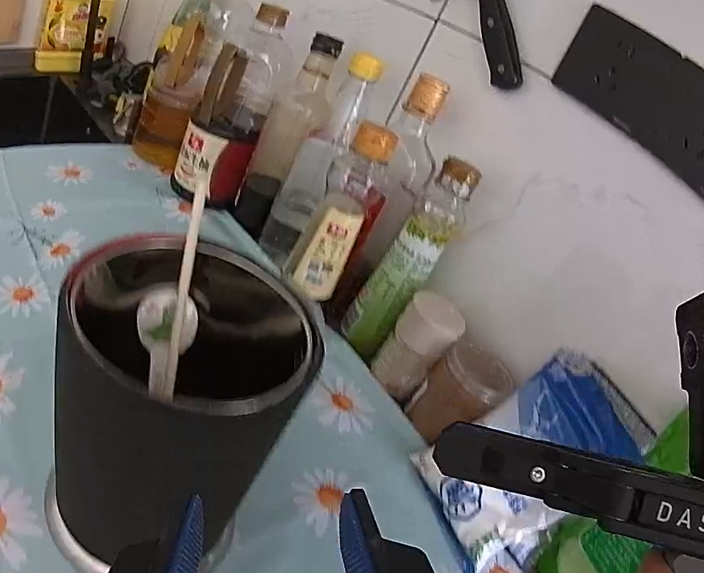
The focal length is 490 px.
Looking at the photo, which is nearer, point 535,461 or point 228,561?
point 535,461

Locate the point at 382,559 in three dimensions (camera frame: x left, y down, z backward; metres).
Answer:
(-0.007, 0.052, -0.085)

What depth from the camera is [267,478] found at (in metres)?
0.32

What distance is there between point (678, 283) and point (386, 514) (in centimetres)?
29.3

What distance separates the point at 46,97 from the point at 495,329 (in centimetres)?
95.9

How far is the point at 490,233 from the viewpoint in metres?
0.44

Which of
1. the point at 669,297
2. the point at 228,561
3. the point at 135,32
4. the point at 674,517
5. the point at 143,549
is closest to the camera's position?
the point at 143,549

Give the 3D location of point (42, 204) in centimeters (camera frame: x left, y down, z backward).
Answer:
(32.9, -10.5, -46.2)

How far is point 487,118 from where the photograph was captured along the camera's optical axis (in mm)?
430

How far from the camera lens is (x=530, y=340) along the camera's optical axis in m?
0.42

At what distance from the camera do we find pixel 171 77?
1.873ft

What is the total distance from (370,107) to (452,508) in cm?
40.0

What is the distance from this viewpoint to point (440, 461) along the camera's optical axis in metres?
0.17

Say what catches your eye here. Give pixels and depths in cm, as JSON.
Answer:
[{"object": "chopstick", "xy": [184, 294], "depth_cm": 22.2}, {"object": "white spoon", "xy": [159, 326], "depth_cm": 23.2}, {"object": "black utensil holder", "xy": [159, 430], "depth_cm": 14.9}]

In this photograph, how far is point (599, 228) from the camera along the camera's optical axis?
0.37 m

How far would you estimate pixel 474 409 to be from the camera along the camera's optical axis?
0.39 m

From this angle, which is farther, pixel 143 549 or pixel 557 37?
pixel 557 37

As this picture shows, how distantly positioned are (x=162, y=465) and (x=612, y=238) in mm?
364
